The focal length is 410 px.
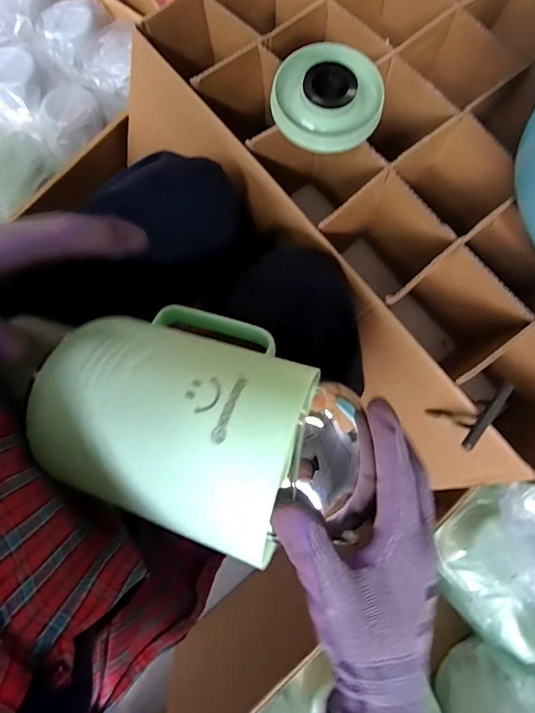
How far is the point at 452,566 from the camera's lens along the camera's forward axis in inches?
20.72

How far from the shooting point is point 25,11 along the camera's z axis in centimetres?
59.1

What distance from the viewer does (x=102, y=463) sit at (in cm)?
25.5

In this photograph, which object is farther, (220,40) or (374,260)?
(374,260)

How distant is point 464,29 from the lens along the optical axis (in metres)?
0.496

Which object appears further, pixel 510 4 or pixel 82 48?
pixel 82 48

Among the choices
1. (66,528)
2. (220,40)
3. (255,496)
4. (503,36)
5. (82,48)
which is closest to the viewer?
(255,496)

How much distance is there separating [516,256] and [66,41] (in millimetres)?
767

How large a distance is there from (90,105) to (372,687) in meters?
0.722

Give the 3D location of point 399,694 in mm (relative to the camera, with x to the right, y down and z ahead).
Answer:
(68, 170, 236)

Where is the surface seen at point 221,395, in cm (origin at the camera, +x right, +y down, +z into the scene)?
(-2.7, 2.0, 24.9)

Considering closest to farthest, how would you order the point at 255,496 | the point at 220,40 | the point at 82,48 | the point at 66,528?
1. the point at 255,496
2. the point at 66,528
3. the point at 220,40
4. the point at 82,48

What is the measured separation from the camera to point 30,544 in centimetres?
22.8

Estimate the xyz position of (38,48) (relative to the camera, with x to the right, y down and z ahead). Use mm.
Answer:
(-371, -502, 607)

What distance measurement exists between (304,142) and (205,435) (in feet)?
1.191

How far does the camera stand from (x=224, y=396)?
24.9 centimetres

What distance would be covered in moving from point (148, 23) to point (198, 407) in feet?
1.679

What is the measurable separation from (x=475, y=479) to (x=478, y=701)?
46.7 cm

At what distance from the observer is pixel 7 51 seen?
60.0 centimetres

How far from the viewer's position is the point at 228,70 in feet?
1.517

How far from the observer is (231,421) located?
0.242 meters
